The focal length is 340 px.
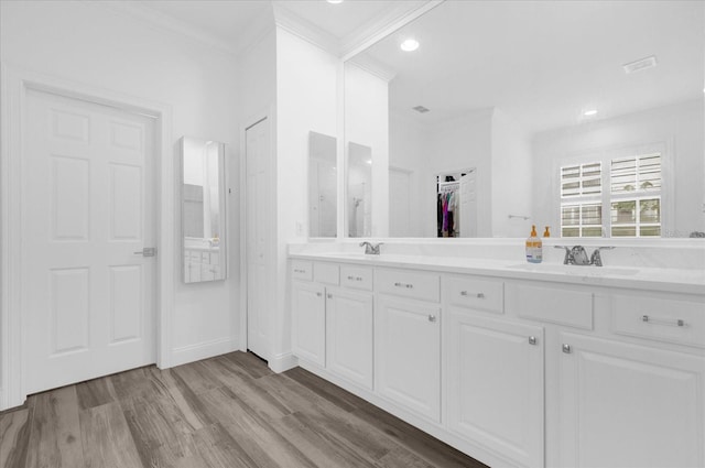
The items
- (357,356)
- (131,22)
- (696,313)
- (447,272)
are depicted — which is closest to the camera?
(696,313)

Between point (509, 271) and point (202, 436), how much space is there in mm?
1789

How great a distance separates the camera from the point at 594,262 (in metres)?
1.62

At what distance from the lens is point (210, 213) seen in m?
2.90

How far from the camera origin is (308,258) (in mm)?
2525

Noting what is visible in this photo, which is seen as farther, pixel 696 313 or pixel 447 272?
pixel 447 272

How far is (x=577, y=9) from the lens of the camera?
174cm

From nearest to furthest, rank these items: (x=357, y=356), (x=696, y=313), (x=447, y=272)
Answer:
(x=696, y=313), (x=447, y=272), (x=357, y=356)

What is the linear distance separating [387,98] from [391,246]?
1.17m

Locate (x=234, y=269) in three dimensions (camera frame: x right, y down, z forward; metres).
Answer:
(-1.10, 0.33, 3.16)

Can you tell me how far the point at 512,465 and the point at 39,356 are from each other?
2.96 metres

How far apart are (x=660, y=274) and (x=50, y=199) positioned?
346 cm

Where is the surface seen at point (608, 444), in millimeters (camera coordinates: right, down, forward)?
(889, 730, 1177)

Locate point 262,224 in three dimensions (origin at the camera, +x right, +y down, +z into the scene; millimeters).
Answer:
(-774, -85, 2922)

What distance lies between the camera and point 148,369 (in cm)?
271

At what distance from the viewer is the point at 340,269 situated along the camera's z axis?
7.40 feet

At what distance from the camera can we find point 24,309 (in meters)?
2.24

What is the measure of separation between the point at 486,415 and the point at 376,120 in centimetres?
220

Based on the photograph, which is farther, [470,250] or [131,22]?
[131,22]

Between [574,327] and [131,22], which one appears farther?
[131,22]

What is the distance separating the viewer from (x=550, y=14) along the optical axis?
1.85 metres

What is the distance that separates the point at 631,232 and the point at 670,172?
0.30 metres

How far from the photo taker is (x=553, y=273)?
1305 millimetres
